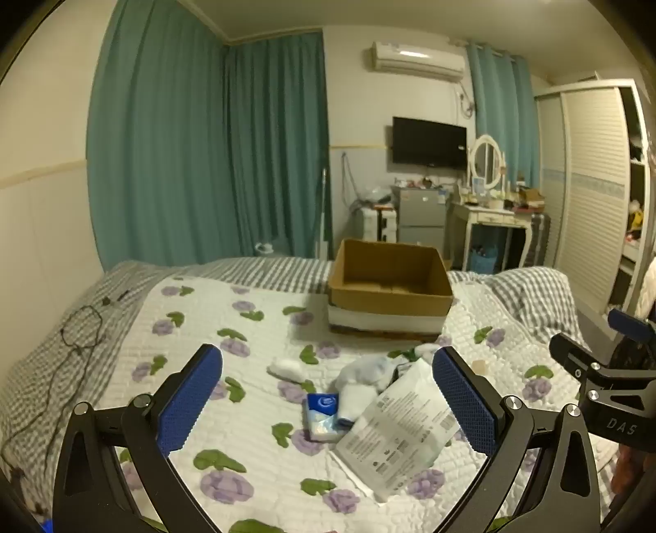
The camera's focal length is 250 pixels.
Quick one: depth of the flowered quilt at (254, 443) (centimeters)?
22.1 cm.
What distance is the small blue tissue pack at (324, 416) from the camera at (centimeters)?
28.5 cm.
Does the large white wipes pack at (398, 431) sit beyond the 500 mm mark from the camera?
No.
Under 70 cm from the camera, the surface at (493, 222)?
No.
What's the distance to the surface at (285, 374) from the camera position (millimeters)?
348 mm.
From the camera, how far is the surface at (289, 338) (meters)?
0.444 m.
